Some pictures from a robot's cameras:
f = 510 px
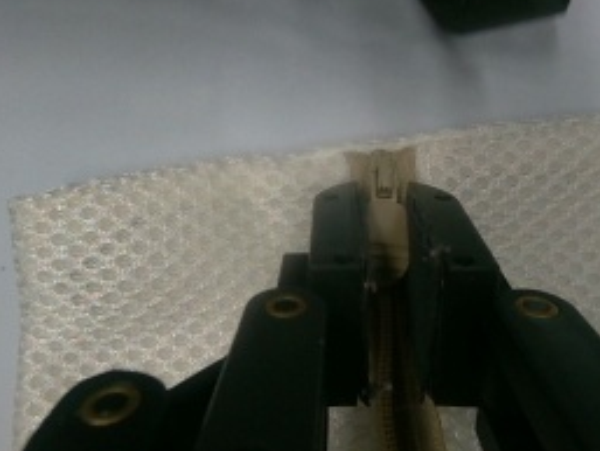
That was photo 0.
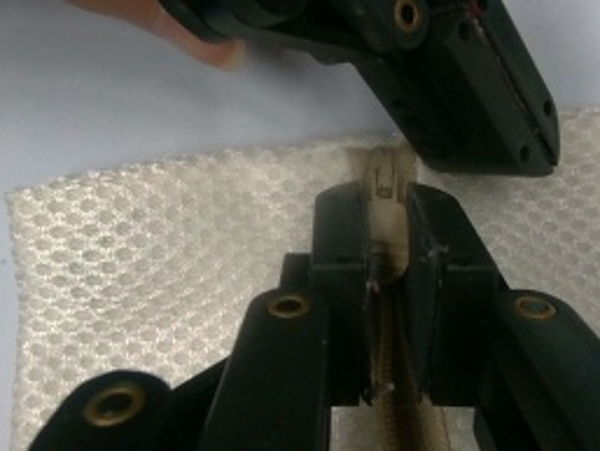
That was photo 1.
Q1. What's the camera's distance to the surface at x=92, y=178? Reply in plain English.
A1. Close to 122 millimetres.

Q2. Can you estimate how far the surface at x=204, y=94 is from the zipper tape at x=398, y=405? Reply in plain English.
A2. Just about 88 millimetres.

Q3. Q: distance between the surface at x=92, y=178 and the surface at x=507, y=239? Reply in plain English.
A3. They're about 98 millimetres apart.

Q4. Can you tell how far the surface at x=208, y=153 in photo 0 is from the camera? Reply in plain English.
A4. Close to 126 millimetres.

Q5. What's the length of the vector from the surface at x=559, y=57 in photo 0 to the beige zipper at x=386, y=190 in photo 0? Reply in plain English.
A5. ~64 millimetres

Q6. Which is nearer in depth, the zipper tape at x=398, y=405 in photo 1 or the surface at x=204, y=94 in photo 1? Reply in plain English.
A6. The zipper tape at x=398, y=405 in photo 1 is nearer.

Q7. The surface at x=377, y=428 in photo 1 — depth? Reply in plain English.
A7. Around 91 millimetres.

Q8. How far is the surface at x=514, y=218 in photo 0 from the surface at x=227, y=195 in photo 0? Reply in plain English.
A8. 67 millimetres or so.

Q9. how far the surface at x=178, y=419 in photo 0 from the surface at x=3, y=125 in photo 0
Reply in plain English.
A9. Straight line: 106 millimetres.

